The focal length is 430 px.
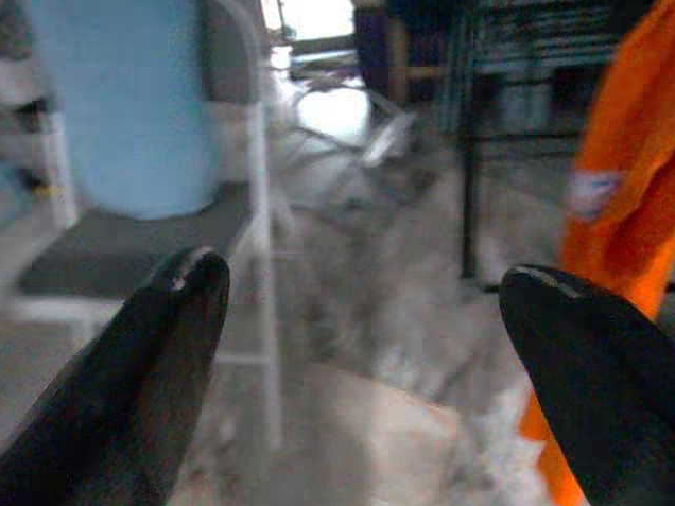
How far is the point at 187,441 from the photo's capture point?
82 millimetres

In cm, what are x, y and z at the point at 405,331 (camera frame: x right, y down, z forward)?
(15.6, 17.9, 97.6)

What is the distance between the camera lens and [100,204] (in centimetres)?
77.3

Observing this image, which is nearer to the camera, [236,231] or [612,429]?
[612,429]

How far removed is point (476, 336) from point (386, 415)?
270 mm

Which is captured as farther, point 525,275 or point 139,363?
point 525,275

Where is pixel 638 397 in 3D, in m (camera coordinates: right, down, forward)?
(0.043, 0.020, 0.060)

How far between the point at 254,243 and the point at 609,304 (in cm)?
69.0

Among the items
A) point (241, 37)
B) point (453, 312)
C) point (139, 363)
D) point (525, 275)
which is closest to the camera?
point (139, 363)

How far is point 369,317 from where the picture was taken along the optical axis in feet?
3.35

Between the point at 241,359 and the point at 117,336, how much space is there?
779mm

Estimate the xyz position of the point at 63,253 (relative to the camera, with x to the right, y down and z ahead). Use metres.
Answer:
(-0.462, 0.000, 0.720)

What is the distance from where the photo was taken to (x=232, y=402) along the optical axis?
89.3 centimetres

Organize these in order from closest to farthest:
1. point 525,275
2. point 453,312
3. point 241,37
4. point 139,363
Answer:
point 139,363, point 525,275, point 241,37, point 453,312

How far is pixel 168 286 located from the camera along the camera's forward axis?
7.5 centimetres

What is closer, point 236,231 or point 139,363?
point 139,363

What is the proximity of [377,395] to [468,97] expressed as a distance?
0.63 meters

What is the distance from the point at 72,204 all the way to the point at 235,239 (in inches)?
14.44

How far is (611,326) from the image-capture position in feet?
0.23

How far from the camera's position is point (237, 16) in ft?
2.22

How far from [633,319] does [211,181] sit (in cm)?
73.5

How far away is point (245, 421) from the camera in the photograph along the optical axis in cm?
86.2

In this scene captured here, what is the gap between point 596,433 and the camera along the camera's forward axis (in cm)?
6.9
